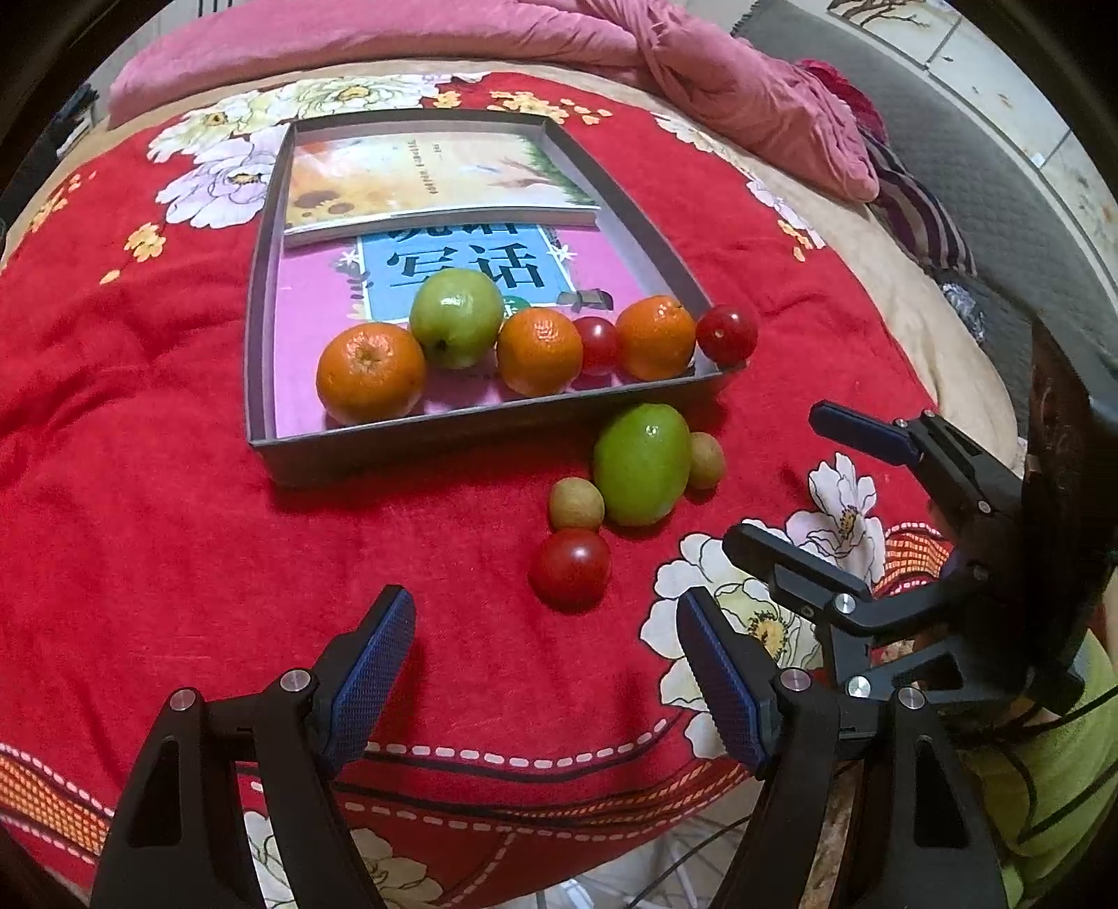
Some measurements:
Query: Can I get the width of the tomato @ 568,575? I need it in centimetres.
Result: 2.9 centimetres
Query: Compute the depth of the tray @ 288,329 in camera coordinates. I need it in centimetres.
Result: 16.6 centimetres
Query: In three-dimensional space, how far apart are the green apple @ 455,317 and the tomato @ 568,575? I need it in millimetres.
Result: 104 millimetres
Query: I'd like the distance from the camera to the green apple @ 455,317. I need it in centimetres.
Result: 15.1 centimetres
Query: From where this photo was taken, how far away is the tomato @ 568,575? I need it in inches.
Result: 6.1 inches
